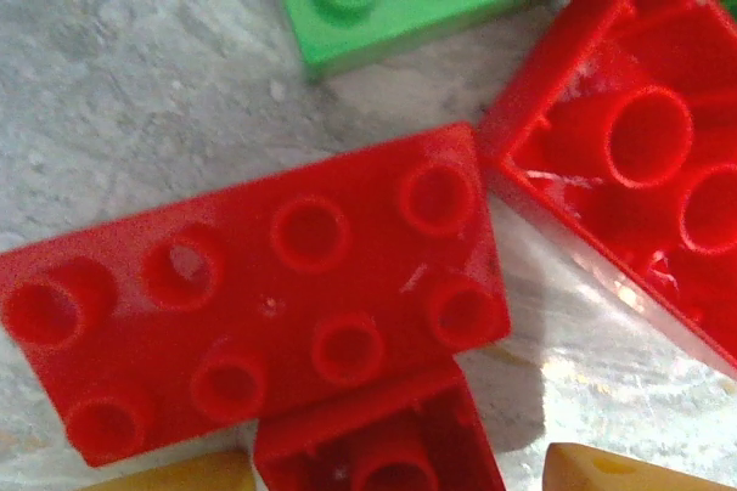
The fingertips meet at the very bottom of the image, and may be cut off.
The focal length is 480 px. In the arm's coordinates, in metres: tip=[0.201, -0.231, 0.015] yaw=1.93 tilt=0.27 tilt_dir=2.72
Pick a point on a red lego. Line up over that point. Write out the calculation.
Red lego: pixel (383, 479)
Spot straight below the gripper: (392, 471)
Error right in the picture ≈ -0.004 m
Error up in the picture ≈ 0.010 m
Picture right, in the arm's axes = (cos(yaw), sin(yaw)) = (cos(1.93), sin(1.93)) = (-0.352, 0.936)
Picture up, in the arm's axes = (-sin(yaw), cos(yaw)) = (-0.936, -0.352)
Move = error right × picture right + error up × picture up = -0.004 × (-0.352, 0.936) + 0.010 × (-0.936, -0.352) = (-0.008, -0.007) m
Goal = tip + move = (0.201, -0.231) + (-0.008, -0.007) = (0.193, -0.238) m
Distance to move = √((-0.008)² + (-0.007)²) = 0.011 m
Lined up to begin with (within 0.02 m)? 0.011 < 0.02, so yes
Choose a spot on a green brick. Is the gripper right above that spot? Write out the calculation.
Green brick: pixel (343, 35)
Spot straight below the gripper: (392, 471)
Error right in the picture ≈ -0.009 m
Error up in the picture ≈ 0.073 m
Picture right, in the arm's axes = (cos(yaw), sin(yaw)) = (cos(1.93), sin(1.93)) = (-0.352, 0.936)
Picture up, in the arm's axes = (-sin(yaw), cos(yaw)) = (-0.936, -0.352)
Move = error right × picture right + error up × picture up = -0.009 × (-0.352, 0.936) + 0.073 × (-0.936, -0.352) = (-0.065, -0.034) m
Goal = tip + move = (0.201, -0.231) + (-0.065, -0.034) = (0.136, -0.265) m
Distance to move = √((-0.065)² + (-0.034)²) = 0.073 m
Lined up (within 0.02 m)? 0.073 ≥ 0.02, so no
